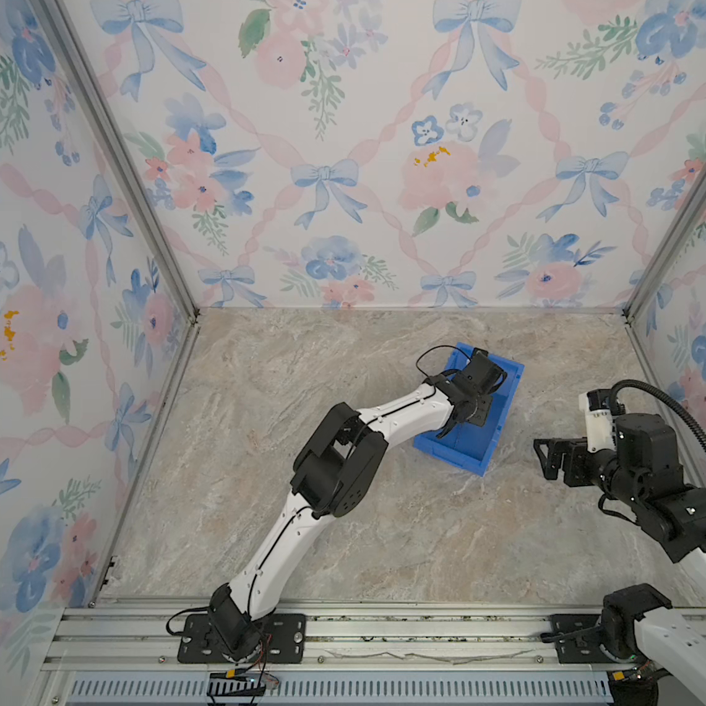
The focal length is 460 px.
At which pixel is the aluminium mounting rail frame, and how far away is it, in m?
(357, 653), 0.747 m
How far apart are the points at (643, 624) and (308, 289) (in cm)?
96.8
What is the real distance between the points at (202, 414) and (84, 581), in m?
0.368
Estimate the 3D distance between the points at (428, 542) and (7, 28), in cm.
104.6
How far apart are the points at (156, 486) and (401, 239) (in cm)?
75.5
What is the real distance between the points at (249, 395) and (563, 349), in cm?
77.1
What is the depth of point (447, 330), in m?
1.183
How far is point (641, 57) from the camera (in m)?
0.803
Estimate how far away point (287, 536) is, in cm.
62.2
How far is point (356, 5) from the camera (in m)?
0.753
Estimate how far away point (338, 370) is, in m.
1.105
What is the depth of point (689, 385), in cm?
104.2
